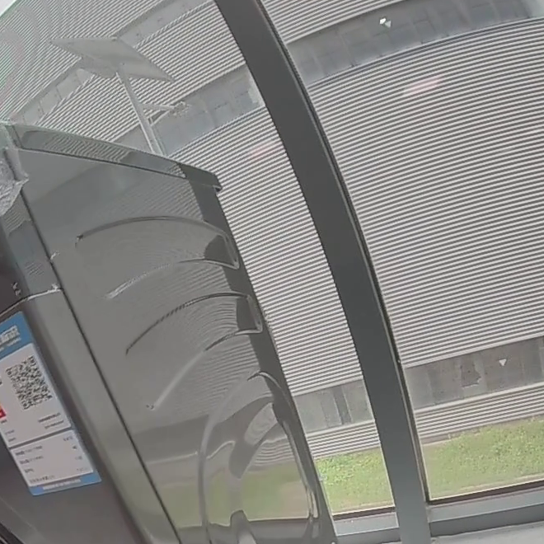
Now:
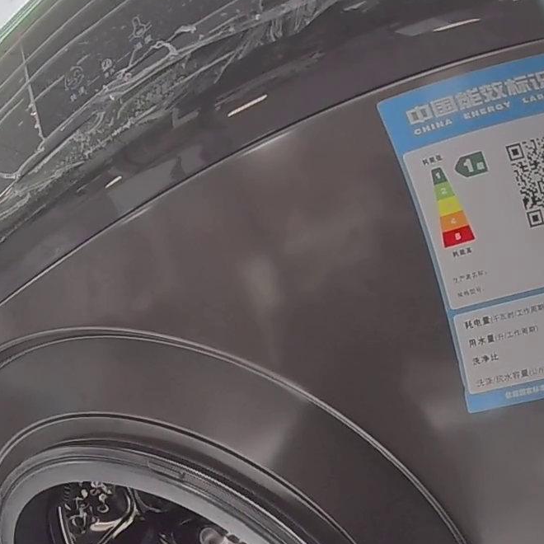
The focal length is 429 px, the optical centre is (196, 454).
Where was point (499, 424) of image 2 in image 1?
[47, 502]
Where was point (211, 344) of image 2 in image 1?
out of view
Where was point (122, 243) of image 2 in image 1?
out of view
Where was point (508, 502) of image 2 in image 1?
[72, 542]
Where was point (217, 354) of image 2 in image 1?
out of view
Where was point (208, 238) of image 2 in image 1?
out of view
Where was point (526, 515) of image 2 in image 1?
out of view
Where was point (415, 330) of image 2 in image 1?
[2, 455]
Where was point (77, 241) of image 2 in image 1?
out of view
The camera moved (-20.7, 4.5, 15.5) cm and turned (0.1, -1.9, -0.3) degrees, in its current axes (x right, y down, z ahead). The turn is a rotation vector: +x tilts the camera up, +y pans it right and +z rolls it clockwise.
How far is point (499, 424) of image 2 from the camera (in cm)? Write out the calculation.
Same point in image 1: (47, 502)
Lens distortion: too large to triangulate
Depth ≈ 13.9 cm
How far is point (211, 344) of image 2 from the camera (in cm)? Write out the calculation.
Same point in image 1: out of view, so can't triangulate
Depth ≈ 17.9 cm
